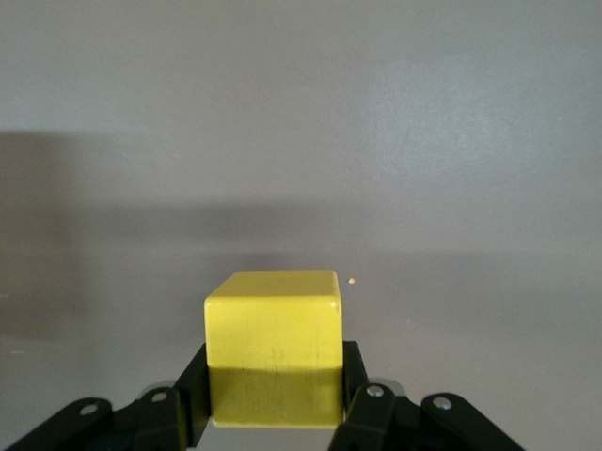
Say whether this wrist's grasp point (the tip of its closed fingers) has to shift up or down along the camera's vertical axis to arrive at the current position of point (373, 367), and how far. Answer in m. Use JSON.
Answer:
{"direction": "down", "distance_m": 0.054}

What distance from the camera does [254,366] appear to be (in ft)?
0.410

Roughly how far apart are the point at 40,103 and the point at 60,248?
0.385ft

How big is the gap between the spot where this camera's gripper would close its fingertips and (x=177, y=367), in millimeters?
185

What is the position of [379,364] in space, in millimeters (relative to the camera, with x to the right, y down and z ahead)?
(61, 110, 291)

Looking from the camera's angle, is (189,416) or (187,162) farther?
(187,162)

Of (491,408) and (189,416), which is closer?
(189,416)

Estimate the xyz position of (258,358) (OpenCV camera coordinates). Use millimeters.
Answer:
(-15, 45, 125)

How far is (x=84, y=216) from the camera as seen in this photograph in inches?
11.69

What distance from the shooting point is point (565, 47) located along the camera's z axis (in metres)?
0.244

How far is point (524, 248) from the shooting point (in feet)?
0.875

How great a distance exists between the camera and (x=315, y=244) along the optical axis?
0.282 m

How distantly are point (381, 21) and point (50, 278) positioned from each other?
0.335 m

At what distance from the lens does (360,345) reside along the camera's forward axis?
29.0 centimetres

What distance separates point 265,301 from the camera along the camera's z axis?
0.124 m

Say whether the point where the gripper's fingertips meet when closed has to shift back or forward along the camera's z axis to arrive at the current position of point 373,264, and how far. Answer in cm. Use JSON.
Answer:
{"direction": "forward", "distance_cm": 11.6}

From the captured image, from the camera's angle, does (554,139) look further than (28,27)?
No

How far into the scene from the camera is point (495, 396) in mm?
286

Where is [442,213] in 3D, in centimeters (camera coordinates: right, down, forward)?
(10.3, -1.0, 26.9)

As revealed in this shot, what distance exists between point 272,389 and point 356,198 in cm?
17.5

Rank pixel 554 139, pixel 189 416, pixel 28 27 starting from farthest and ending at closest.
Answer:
pixel 28 27 → pixel 554 139 → pixel 189 416

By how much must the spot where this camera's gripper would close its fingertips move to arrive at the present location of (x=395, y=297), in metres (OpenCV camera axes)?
(0.082, -0.005, 0.118)

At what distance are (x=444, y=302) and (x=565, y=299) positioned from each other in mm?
88

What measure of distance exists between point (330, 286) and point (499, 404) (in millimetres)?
241

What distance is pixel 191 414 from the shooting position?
0.119 metres

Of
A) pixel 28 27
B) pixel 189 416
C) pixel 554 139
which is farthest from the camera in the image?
pixel 28 27

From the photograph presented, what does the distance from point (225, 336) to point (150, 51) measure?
0.241m
